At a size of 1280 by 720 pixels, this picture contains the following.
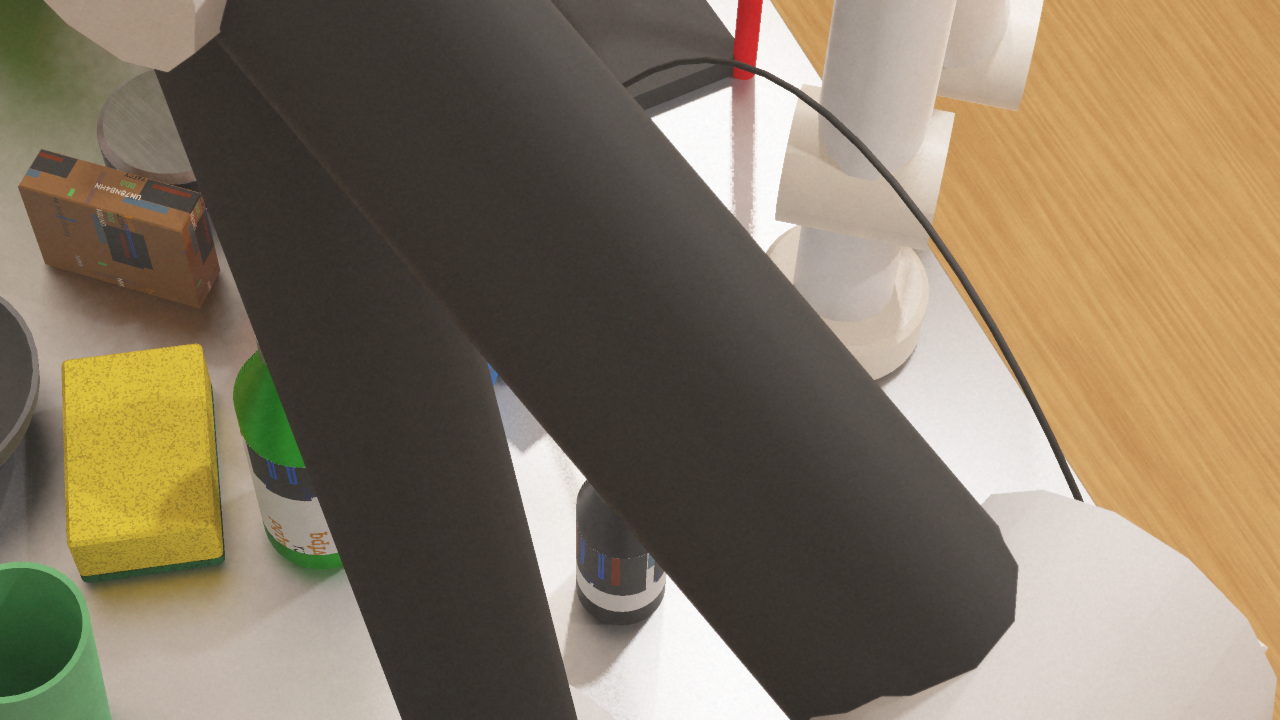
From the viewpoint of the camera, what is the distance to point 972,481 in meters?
1.105

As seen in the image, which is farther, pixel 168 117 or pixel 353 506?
pixel 168 117

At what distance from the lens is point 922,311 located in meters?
1.124

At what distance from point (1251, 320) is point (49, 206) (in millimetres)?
1360

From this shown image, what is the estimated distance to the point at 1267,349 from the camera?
2.103m

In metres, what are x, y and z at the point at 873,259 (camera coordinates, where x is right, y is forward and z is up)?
(0.117, 1.071, 0.050)

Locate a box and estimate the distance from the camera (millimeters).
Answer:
(120, 228), 1110 millimeters

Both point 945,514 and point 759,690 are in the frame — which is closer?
point 945,514

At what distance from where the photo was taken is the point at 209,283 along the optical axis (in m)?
1.155

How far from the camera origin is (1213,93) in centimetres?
228.3

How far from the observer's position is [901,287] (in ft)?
3.703

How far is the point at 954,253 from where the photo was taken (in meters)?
2.158

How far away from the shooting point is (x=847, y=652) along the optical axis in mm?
459

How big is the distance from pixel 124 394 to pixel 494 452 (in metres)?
0.453

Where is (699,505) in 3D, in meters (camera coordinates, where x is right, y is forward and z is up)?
(0.013, 0.463, -0.031)

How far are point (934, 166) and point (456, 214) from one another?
0.579 meters

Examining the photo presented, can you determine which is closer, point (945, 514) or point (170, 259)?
point (945, 514)

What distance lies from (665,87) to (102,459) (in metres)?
0.388
